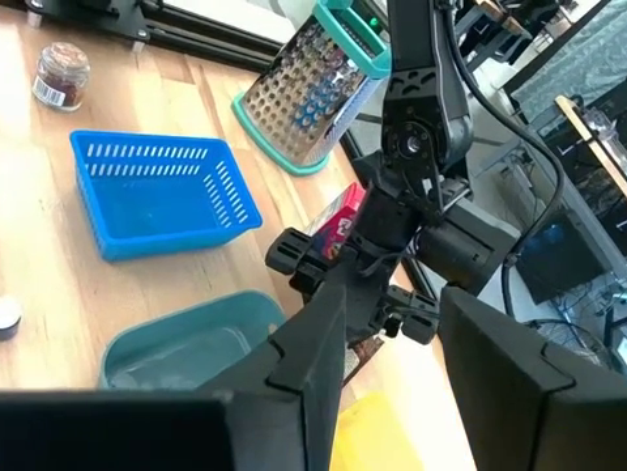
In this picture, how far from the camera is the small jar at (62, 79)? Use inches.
Depth: 15.6 in.

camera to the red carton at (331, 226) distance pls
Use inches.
It's roughly 18.3 in from the lens.

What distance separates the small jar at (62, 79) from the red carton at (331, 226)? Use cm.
They're about 29.4 cm apart.

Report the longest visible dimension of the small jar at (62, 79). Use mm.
About 62 mm.

